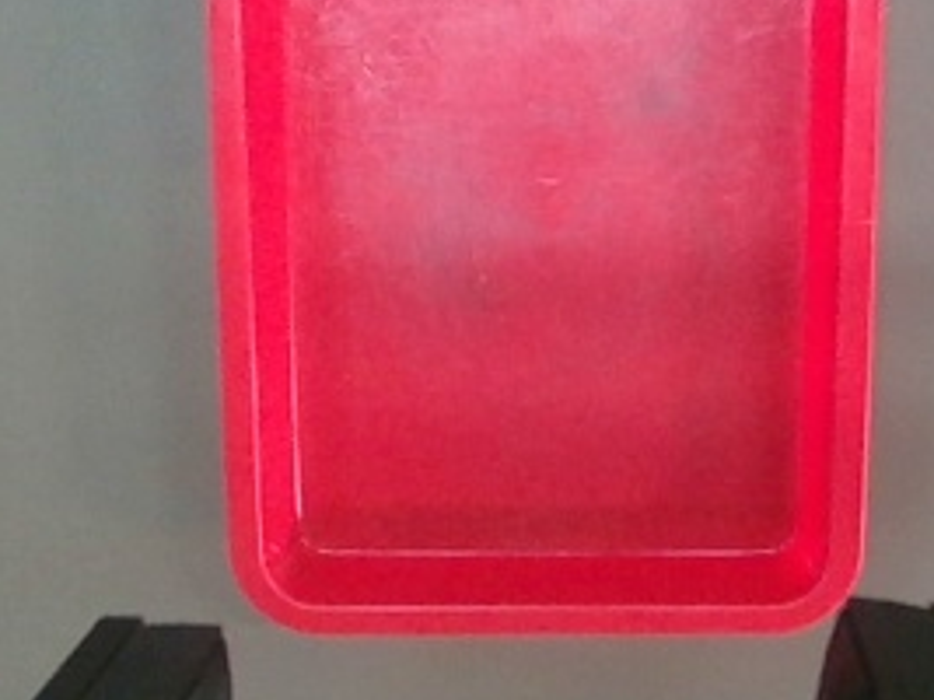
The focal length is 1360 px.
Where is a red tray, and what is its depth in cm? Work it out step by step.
Pixel: (547, 71)
Endpoints: (218, 225), (872, 225)
Size in the image = 872 − 218 = 654 px
Real size ≈ 26.4 cm
Distance from the camera = focal length × real size ÷ size in the image = 1360 × 26.4 ÷ 654 = 54.9 cm
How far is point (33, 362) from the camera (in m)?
0.58
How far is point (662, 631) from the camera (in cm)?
57.3
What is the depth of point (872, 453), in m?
0.59
